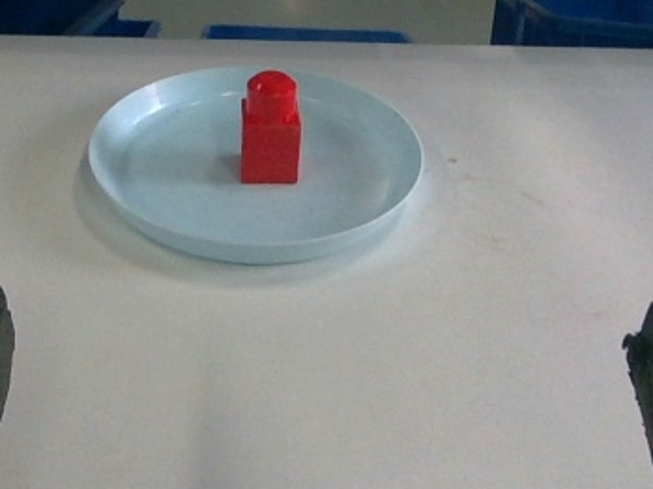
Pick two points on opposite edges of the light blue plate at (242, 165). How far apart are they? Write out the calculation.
Actual size ≈ 17.6 cm
Edge pixels: (90, 165), (421, 165)
Apparent size = 421 − 90 = 331 px
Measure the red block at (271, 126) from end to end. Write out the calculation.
Actual size ≈ 5.9 cm
Edge pixels: (271, 72), (271, 182)
Apparent size = 182 − 72 = 110 px
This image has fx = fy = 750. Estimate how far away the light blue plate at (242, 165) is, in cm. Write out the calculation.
Distance from the camera = focal length × actual size / apparent size = 750 × 17.6 / 331 = 39.9 cm
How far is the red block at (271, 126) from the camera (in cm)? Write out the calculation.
Distance from the camera = focal length × actual size / apparent size = 750 × 5.9 / 110 = 40.2 cm
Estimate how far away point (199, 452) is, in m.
0.268
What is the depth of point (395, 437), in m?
0.274
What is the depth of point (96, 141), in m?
0.405
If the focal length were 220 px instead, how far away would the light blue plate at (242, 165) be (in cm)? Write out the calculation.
Distance from the camera = focal length × actual size / apparent size = 220 × 17.6 / 331 = 11.7 cm
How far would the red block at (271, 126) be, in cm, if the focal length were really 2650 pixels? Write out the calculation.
Distance from the camera = focal length × actual size / apparent size = 2650 × 5.9 / 110 = 142.1 cm
